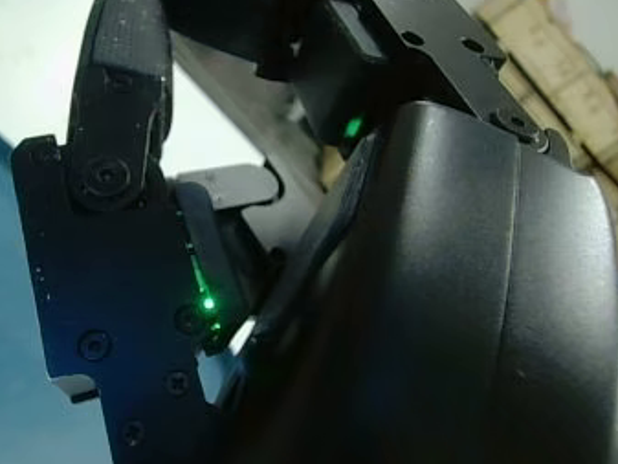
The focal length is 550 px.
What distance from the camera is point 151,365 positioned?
0.230 ft

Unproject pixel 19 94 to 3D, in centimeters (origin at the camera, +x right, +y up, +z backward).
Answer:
(-18.8, 9.0, -33.9)

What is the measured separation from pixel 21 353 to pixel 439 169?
0.225m

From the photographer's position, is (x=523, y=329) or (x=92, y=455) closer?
(x=523, y=329)

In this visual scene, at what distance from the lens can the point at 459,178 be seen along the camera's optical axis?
0.232ft

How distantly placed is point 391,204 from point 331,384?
2.2 centimetres

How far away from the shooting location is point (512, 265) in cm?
6.6

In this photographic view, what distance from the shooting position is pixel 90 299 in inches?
2.77

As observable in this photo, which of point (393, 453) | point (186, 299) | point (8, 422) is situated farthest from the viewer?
point (8, 422)

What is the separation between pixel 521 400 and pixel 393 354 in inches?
0.54

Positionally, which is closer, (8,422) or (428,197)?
(428,197)

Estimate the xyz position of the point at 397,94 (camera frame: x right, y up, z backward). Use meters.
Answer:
(0.015, 0.025, -0.102)

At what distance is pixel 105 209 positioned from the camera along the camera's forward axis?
0.073 meters

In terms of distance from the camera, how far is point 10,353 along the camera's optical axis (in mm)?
228

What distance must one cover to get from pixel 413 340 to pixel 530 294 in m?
0.016

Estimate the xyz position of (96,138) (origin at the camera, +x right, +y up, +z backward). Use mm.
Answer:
(-30, 13, -75)

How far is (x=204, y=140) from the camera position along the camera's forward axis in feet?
1.772

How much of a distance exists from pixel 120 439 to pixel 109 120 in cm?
4.3

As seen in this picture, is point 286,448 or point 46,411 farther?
point 46,411

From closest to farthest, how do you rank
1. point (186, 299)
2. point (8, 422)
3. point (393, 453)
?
point (393, 453)
point (186, 299)
point (8, 422)

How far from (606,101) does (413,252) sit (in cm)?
329.2

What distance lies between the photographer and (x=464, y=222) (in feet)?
0.220

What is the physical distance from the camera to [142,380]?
69 millimetres
